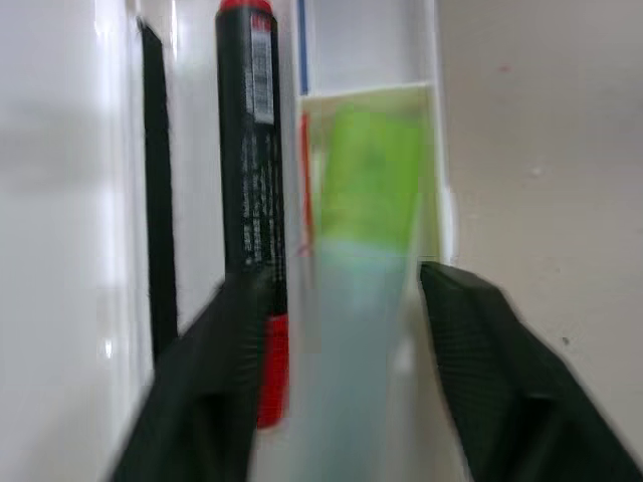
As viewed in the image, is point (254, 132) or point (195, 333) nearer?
point (195, 333)

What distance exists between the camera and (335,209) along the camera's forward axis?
0.11 metres

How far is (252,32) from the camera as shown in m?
0.11

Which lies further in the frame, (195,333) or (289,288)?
(289,288)

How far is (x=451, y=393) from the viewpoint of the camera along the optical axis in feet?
0.27

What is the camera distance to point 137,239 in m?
0.11

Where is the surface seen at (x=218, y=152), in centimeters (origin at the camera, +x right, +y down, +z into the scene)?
(-3.2, -2.8, 12.2)

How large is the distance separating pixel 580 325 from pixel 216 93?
0.12 metres

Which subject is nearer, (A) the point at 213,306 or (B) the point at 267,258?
(A) the point at 213,306

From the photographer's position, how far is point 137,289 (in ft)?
0.37

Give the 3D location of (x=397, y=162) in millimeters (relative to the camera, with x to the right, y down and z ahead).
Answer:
(21, -22, 111)

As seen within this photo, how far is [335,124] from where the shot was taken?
0.355ft

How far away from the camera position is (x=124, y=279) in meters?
0.11

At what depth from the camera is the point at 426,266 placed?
9.8cm

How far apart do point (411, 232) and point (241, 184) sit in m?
0.05

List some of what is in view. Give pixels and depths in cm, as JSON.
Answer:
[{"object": "lime-green cap", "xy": [367, 192], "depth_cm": 11.1}]
